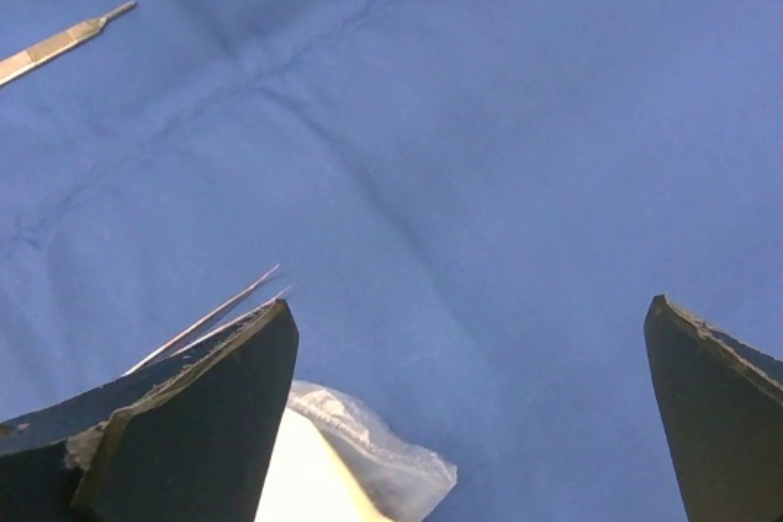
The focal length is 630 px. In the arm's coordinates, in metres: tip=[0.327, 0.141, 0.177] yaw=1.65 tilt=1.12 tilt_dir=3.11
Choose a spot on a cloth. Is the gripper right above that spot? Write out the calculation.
Cloth: pixel (531, 108)
Going straight down, the gripper lands at: (402, 352)
Gap right in the image ≈ 0.068 m
Gap up in the image ≈ 0.132 m
Image right, in the arm's axes = (cos(yaw), sin(yaw)) = (cos(1.65), sin(1.65)) = (-0.079, 0.997)
Image up, in the arm's axes = (-sin(yaw), cos(yaw)) = (-0.997, -0.079)
Move = gap right × image right + gap up × image up = 0.068 × (-0.079, 0.997) + 0.132 × (-0.997, -0.079) = (-0.137, 0.057) m
New position = tip + move = (0.327, 0.141) + (-0.137, 0.057) = (0.190, 0.198) m
Length of the move = √((-0.137)² + 0.057²) = 0.148 m
Lined up (within 0.02 m)? 0.148 ≥ 0.02, so no
